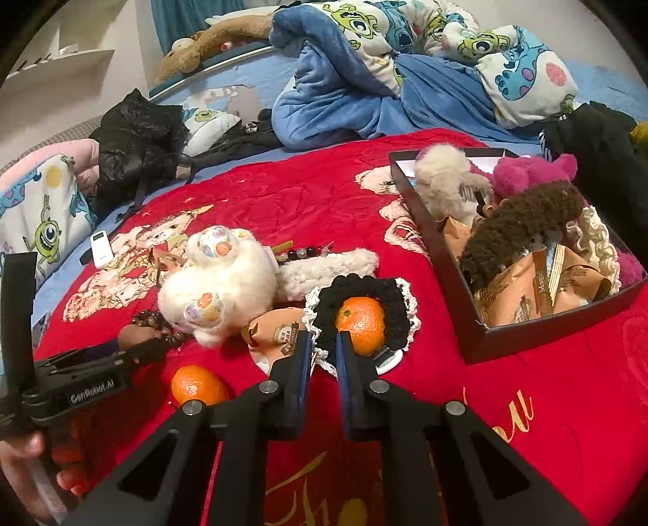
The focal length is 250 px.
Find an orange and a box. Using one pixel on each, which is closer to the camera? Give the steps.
Orange: at (361, 317), depth ≈ 13.6 cm
Box: at (480, 342), depth ≈ 10.6 cm
Compare the depths: 10.6 < 13.6
Closer: box
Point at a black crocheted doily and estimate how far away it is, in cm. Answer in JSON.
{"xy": [345, 287], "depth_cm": 14.9}
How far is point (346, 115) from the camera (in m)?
0.61
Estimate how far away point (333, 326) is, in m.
0.14
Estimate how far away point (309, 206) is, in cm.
33.0
